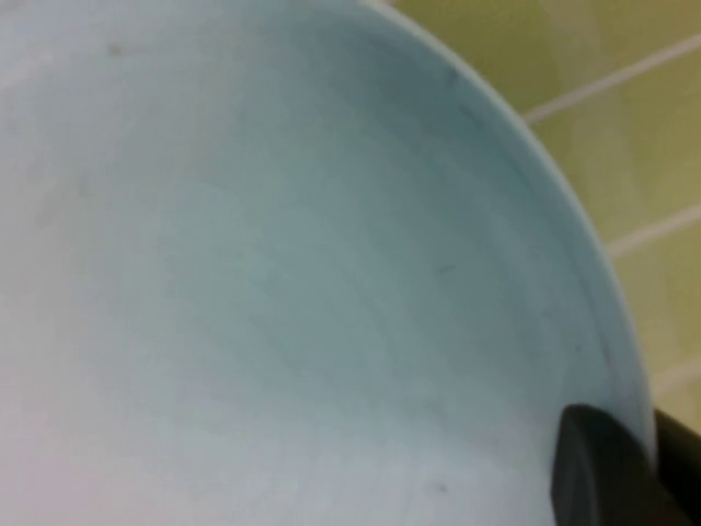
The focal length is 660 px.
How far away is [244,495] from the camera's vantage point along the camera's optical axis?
0.166 meters

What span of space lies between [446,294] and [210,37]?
0.075 meters

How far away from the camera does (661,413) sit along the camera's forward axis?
0.111 meters

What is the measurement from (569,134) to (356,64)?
7.4 cm

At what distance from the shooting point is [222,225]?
15.4 cm

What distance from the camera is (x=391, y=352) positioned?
15.5cm

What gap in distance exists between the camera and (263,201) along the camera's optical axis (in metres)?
0.152

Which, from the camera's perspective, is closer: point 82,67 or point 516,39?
point 82,67

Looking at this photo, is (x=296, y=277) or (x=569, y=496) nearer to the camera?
(x=569, y=496)

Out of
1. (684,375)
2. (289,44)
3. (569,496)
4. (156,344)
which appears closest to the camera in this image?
(569,496)

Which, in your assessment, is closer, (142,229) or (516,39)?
(142,229)

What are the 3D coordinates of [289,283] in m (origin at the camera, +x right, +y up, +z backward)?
(-0.014, -0.001, -0.155)

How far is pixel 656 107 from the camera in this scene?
0.603ft

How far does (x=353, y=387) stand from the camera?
0.519ft

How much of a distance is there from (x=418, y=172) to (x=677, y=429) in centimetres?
7.2

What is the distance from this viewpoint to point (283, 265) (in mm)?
154

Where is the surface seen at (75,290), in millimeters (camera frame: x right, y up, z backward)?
(-65, -3, -159)

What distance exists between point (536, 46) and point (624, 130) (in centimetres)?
3.4

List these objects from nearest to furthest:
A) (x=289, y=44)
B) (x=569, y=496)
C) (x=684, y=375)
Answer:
(x=569, y=496), (x=289, y=44), (x=684, y=375)

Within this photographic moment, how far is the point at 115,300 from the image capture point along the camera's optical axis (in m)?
0.160

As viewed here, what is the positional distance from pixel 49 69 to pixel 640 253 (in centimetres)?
15.6

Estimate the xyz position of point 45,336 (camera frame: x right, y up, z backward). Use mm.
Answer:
(-73, -14, -162)

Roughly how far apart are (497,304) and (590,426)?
0.046m
